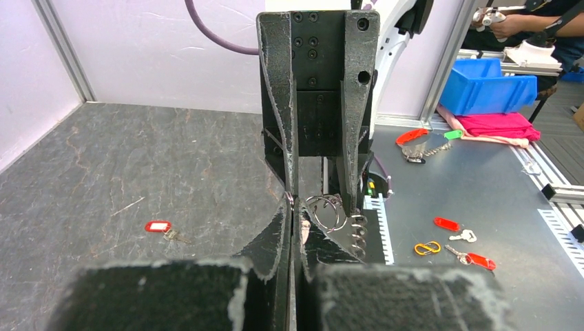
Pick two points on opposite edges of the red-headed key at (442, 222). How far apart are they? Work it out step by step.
Physical span ≈ 5.0 cm
Edges: (434, 220), (459, 228)
Apparent span = √((459 - 434)² + (228 - 220)²) = 26 px
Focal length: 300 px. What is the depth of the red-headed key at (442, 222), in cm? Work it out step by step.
Distance = focal length × physical span / apparent span = 300 × 5.0 / 26 = 57.7 cm
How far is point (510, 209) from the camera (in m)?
0.633
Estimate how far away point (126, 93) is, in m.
0.899
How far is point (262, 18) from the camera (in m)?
0.182
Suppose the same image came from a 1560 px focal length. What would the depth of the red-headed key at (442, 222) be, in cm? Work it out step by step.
Distance = focal length × physical span / apparent span = 1560 × 5.0 / 26 = 300.0 cm
